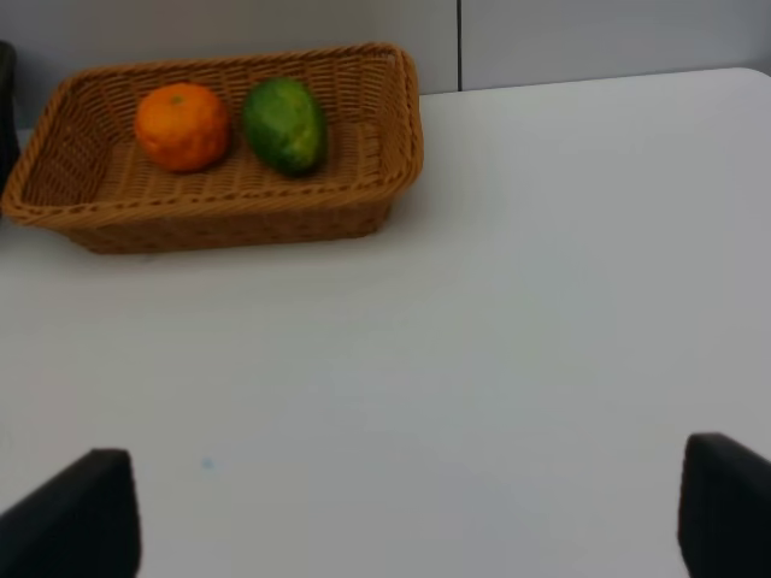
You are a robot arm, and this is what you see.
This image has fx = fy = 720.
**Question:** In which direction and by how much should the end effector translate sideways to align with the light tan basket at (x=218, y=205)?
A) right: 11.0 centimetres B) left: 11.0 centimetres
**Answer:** B

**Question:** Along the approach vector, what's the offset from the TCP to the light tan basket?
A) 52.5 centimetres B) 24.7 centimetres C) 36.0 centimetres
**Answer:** C

